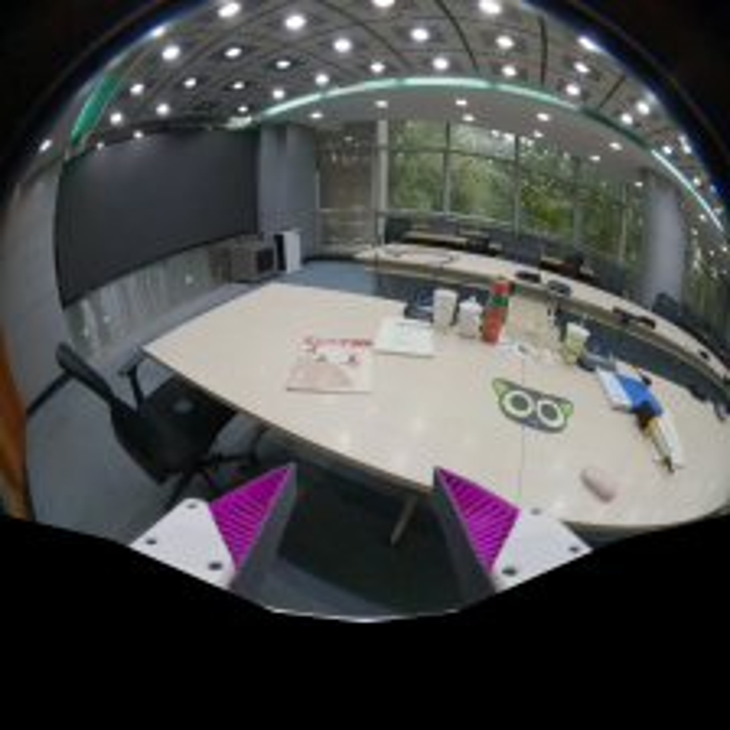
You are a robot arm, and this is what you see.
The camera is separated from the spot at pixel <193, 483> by 1.18 meters.
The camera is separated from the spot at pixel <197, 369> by 0.77 meters.
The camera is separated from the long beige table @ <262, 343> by 0.90 meters.
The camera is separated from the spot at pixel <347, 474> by 1.35 meters.
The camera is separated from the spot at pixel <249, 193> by 3.79 meters.
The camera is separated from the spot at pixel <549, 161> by 3.25 meters.
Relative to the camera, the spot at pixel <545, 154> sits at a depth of 3.19 meters.
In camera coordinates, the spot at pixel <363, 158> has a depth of 4.45 meters.
